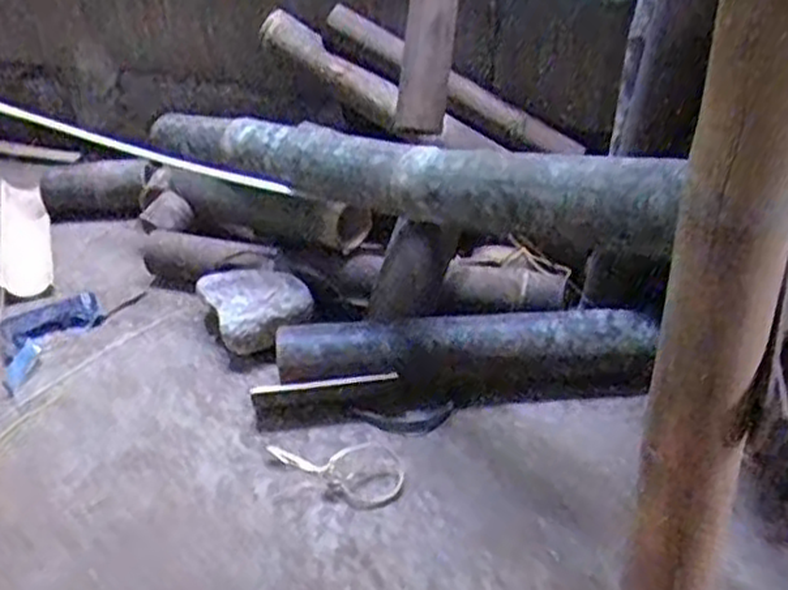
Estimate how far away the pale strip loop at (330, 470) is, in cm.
84.0
